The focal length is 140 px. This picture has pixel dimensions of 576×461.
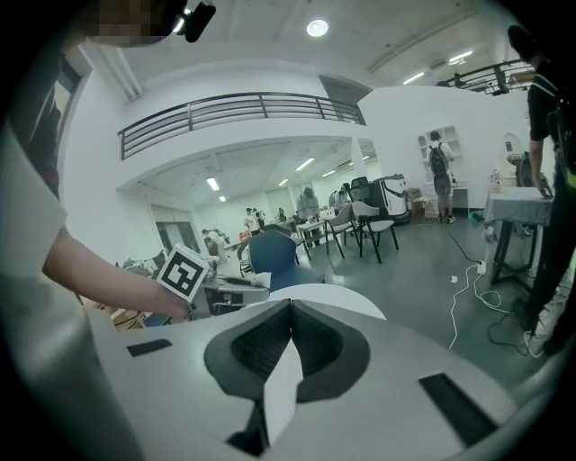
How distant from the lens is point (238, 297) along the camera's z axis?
22.1 cm

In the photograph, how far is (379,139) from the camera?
351.3 cm

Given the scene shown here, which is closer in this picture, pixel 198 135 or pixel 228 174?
pixel 198 135

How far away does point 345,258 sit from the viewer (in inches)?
88.05

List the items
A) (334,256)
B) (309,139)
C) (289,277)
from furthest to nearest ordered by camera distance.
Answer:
(309,139) → (334,256) → (289,277)

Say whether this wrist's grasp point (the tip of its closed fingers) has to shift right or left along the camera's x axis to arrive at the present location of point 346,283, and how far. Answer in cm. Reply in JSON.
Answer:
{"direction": "right", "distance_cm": 74.5}

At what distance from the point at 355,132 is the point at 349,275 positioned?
13.914 ft

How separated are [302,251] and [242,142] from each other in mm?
2738

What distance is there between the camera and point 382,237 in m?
2.55

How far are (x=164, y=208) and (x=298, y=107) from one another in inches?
216.73

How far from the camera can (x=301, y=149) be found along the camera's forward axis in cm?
404.8

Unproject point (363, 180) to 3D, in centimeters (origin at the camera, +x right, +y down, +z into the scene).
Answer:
(148.5, -102.0, 248.5)

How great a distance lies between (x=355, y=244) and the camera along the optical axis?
2.66 m

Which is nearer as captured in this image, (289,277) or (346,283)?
(289,277)

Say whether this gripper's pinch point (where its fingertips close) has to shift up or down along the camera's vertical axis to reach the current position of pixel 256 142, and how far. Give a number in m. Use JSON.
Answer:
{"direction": "up", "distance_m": 1.924}

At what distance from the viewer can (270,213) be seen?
5.84m

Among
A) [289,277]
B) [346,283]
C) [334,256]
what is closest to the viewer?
[289,277]

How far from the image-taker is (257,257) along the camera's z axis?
1229 millimetres

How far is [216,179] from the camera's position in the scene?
4.22 meters

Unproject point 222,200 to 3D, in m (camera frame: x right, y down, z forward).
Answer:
(-2.754, -1.241, 5.173)

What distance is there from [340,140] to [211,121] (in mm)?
4032

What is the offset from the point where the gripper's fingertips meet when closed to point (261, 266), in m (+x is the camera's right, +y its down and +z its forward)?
(-0.261, 0.288, 1.132)

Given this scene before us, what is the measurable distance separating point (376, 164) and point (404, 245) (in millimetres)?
6484

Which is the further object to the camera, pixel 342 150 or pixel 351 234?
pixel 342 150

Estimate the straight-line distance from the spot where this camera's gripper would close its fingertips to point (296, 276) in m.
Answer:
1.19

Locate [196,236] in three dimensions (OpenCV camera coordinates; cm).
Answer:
(-381.9, 23.4, 493.2)

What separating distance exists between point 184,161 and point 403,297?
408.2 centimetres
